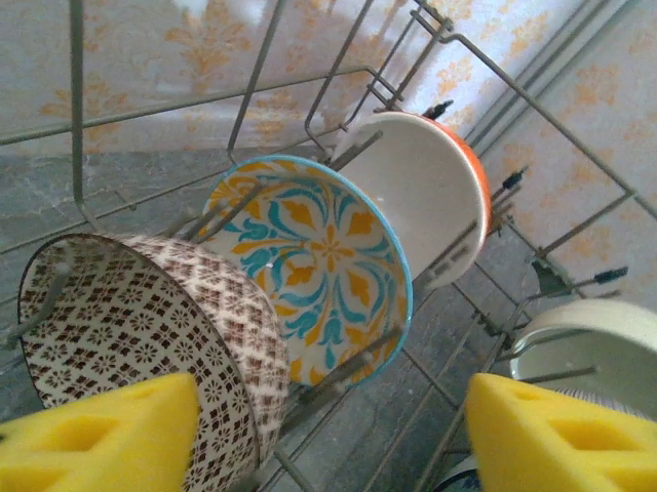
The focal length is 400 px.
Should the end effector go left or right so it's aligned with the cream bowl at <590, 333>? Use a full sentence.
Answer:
From the hand's current position, the cream bowl at <590, 333> is to the right.
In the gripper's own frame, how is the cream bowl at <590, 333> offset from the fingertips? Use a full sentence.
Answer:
Shift 16.2 centimetres to the right, 8.9 centimetres down and 13.2 centimetres forward.
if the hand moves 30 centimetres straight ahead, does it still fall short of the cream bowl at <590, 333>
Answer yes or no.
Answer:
no
